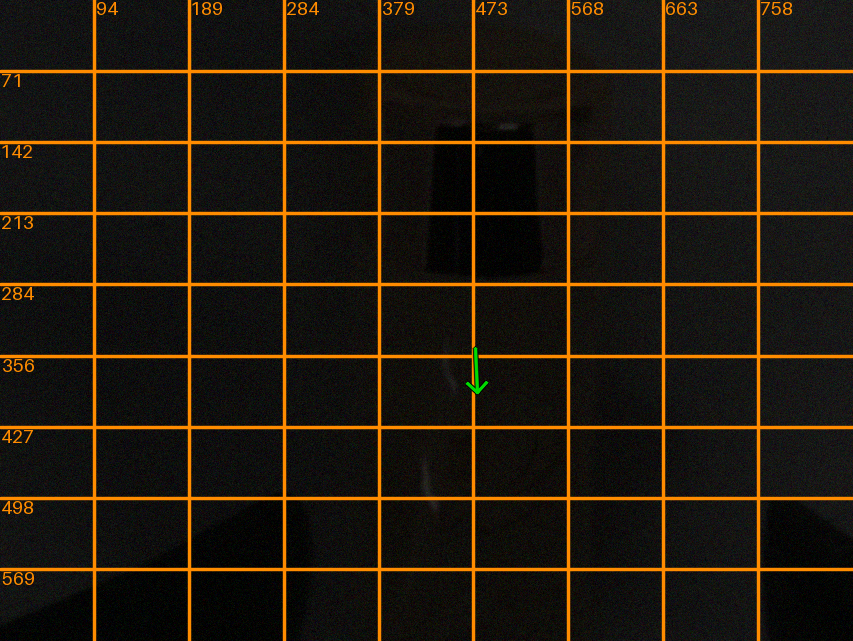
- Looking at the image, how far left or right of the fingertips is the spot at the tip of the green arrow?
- Left by 7 millimeters
